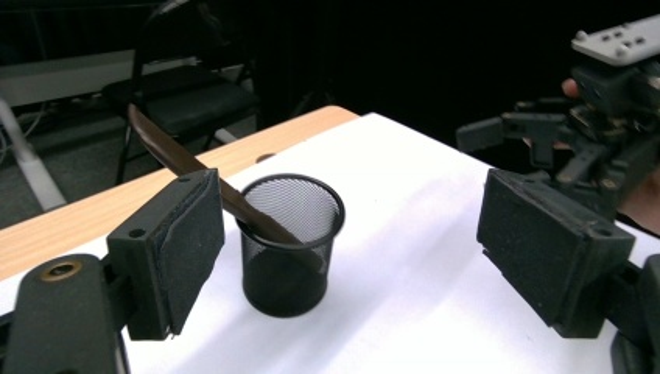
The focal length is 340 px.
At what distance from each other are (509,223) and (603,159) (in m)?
0.197

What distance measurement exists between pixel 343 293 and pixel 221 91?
39.70 inches

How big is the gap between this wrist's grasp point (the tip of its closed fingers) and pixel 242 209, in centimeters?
15.2

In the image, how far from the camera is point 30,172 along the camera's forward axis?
128.2 centimetres

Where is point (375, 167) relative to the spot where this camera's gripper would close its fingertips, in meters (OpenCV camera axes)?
(0.061, -0.032, 0.405)

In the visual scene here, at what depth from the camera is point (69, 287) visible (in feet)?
0.194

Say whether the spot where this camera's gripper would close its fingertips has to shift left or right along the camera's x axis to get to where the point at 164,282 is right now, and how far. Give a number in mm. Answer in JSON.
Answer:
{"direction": "left", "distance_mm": 45}

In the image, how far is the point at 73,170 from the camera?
139.1 cm

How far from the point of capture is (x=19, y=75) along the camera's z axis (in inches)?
48.11

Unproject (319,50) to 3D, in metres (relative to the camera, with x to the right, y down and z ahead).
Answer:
(-0.041, -0.572, 1.414)

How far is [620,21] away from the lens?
0.881 metres

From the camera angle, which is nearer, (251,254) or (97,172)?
(251,254)

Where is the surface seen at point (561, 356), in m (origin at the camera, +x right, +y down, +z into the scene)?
(0.214, 0.156, 0.310)

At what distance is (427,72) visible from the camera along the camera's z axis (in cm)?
128.5

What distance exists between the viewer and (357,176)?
0.492 m

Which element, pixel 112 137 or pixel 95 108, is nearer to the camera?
pixel 112 137

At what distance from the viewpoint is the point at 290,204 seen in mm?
319

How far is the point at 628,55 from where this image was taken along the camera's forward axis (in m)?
0.214

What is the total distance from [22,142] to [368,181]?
1.475 m

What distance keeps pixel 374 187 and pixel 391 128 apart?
19.0 cm

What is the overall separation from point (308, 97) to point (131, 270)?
1517 mm

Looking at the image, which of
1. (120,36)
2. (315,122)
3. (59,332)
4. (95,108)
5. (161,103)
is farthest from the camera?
(95,108)

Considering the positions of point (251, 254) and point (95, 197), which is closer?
point (251, 254)

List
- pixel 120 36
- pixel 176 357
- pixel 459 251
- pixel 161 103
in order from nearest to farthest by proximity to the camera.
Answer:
pixel 176 357 → pixel 459 251 → pixel 161 103 → pixel 120 36

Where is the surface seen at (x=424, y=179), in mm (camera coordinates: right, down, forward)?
(142, -11, 508)

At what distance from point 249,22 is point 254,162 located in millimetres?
695

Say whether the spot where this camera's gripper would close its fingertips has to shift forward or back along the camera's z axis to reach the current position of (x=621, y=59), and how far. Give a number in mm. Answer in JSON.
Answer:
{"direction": "forward", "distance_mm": 103}
